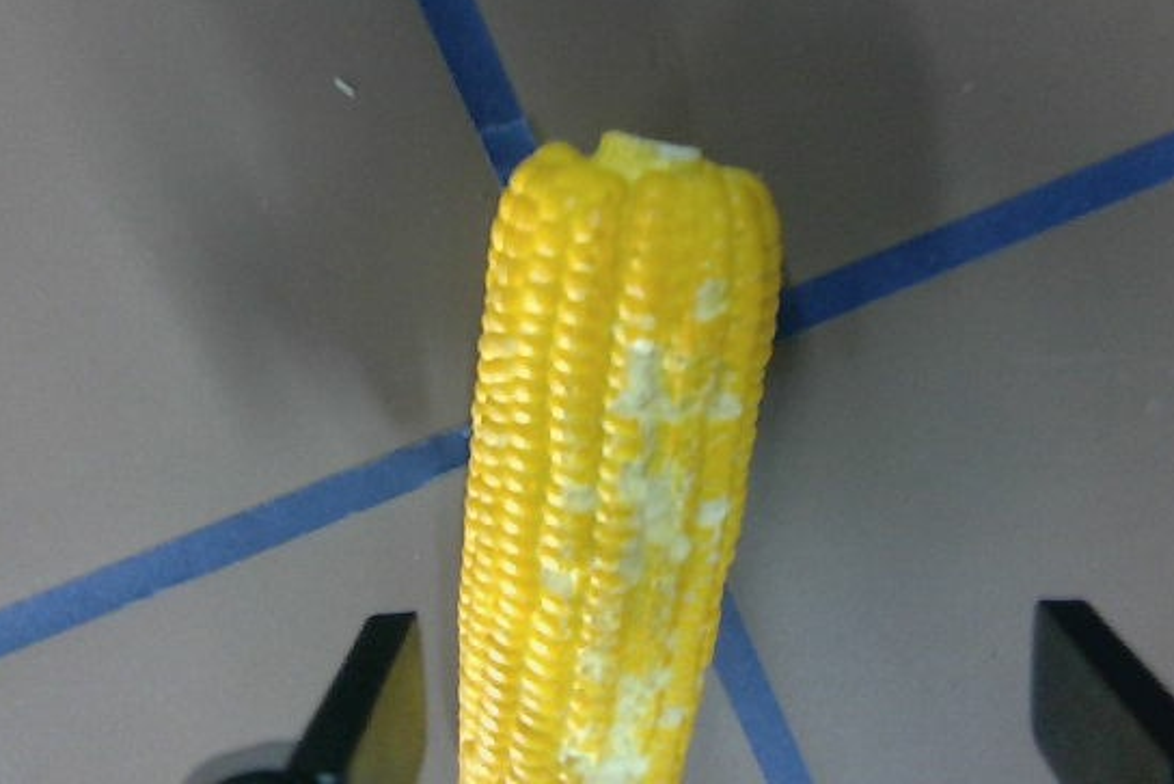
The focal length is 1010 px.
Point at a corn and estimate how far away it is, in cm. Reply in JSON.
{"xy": [633, 255], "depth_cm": 17.0}
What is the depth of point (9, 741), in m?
0.226
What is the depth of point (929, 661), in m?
0.244
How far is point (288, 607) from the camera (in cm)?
22.5
